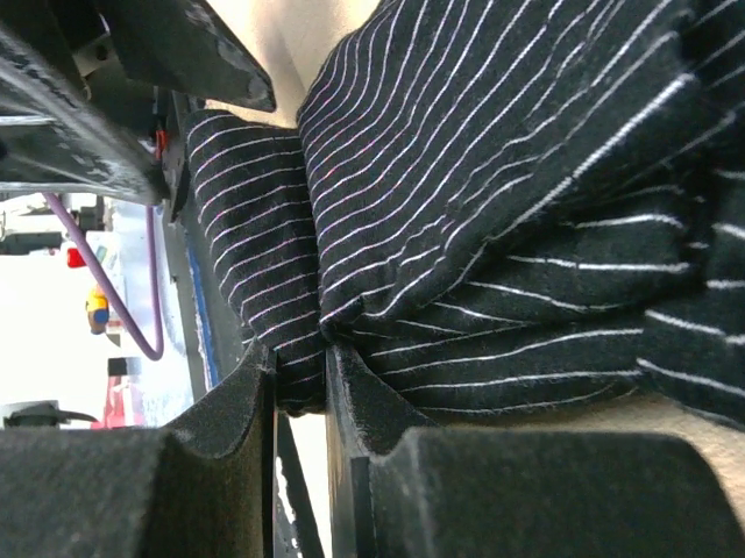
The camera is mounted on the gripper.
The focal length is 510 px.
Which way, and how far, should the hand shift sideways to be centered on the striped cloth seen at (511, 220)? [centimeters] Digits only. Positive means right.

+3.3

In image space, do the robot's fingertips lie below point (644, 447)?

no

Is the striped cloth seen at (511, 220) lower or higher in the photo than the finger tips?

higher

